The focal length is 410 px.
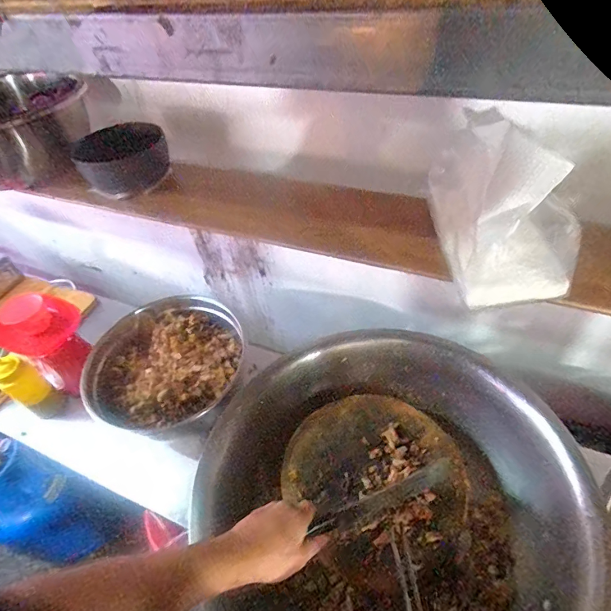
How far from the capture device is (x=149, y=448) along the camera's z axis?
1.003 m

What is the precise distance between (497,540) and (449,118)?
656 mm

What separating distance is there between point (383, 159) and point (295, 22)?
1.635 ft

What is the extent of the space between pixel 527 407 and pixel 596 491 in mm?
137

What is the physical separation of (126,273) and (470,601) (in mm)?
1220

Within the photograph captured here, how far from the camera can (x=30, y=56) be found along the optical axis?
1.000 ft

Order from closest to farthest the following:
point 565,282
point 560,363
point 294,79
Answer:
point 294,79, point 565,282, point 560,363

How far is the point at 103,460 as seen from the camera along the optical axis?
0.972m

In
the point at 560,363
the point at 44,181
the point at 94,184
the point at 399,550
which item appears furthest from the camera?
the point at 560,363

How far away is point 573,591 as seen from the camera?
50.5 centimetres

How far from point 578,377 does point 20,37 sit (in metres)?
0.971

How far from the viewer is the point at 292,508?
518 mm

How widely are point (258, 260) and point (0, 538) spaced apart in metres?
1.054

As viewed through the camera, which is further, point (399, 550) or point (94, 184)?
point (94, 184)

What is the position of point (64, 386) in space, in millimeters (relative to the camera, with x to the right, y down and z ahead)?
(-555, 186, 939)

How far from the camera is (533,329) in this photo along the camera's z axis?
2.643 feet

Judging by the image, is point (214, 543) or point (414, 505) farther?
point (414, 505)

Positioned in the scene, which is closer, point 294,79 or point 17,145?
point 294,79

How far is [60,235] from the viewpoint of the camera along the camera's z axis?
1243 mm

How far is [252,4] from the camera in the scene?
0.208 meters

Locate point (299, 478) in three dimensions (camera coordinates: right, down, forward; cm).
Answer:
(-1.0, 28.6, 67.1)

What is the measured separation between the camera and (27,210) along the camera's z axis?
3.944 feet

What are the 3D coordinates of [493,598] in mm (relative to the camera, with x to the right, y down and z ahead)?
(268, 419, 581)
